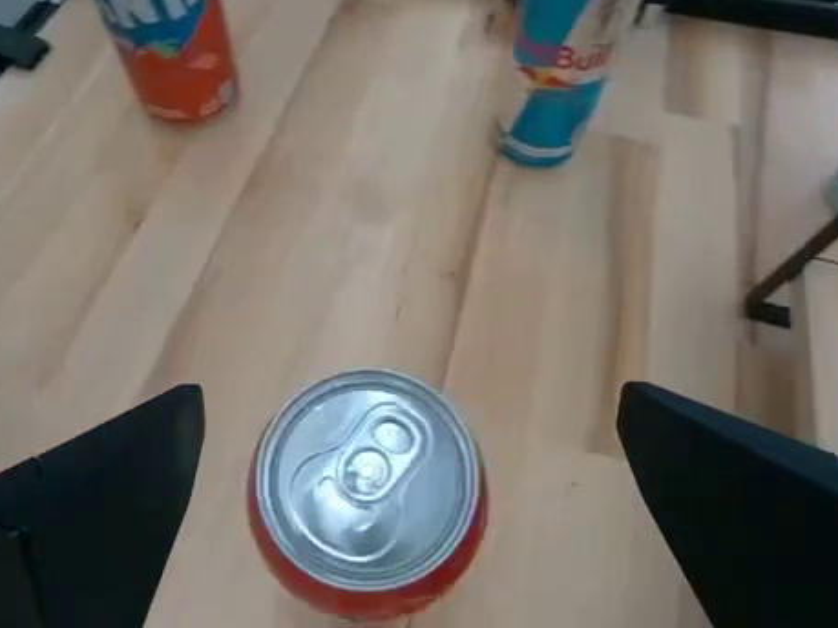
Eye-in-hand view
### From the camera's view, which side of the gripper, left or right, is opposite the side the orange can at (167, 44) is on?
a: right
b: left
a

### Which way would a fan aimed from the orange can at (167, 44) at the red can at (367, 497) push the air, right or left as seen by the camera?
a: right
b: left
a

